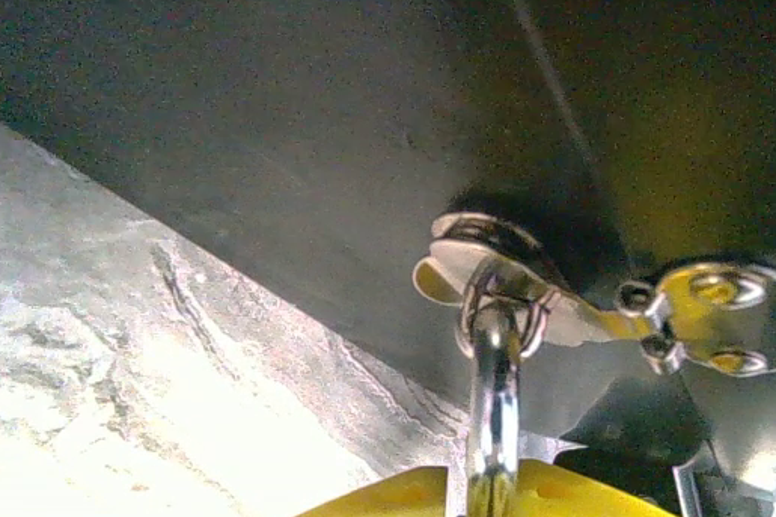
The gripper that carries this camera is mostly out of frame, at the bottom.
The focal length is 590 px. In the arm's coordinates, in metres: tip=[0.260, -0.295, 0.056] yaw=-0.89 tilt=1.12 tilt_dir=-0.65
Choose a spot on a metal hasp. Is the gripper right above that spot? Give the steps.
Metal hasp: at (730, 309)
Spot straight below the gripper: (270, 432)
Offset right in the picture ≈ -0.006 m, after correcting for the viewing angle (in raw pixels, the point is right of the landing spot)
Offset up in the picture ≈ 0.037 m
Picture right, in the arm's axes = (cos(yaw), sin(yaw)) = (cos(-0.89), sin(-0.89)) = (0.629, -0.777)
Picture up, in the arm's axes = (-sin(yaw), cos(yaw)) = (0.777, 0.629)
Move = offset right * picture right + offset up * picture up = -0.006 * (0.629, -0.777) + 0.037 * (0.777, 0.629) = (0.025, 0.028) m
New position = tip + move = (0.260, -0.295) + (0.025, 0.028) = (0.285, -0.267) m
Distance to move = sqrt(0.025^2 + 0.028^2) = 0.038 m
Lined up (within 0.02 m)? 0.038 >= 0.02, so no
